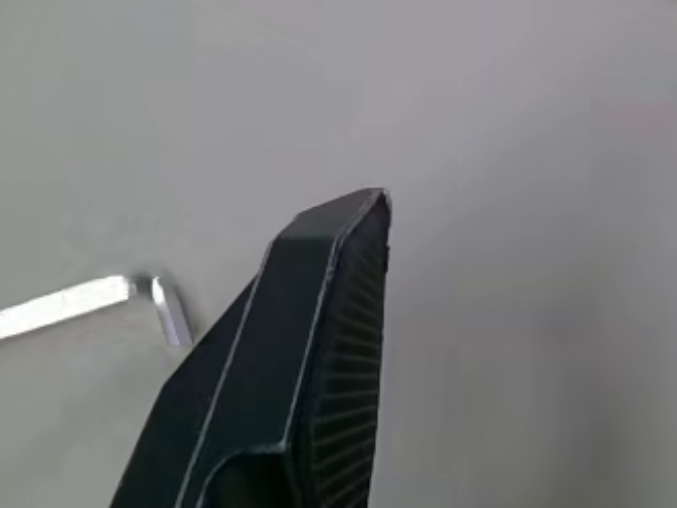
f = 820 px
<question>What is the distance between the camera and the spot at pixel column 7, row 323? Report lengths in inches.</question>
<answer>7.3 in</answer>
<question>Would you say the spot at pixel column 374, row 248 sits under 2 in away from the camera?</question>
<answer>No</answer>
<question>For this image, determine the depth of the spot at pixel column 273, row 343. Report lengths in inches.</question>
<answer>2.7 in</answer>
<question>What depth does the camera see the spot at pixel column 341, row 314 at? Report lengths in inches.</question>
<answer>2.9 in</answer>
